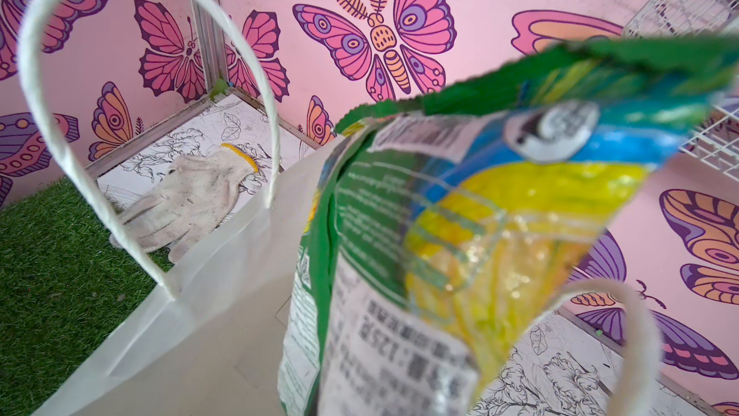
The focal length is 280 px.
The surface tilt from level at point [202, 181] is 14°.
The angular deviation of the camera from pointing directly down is 39°.
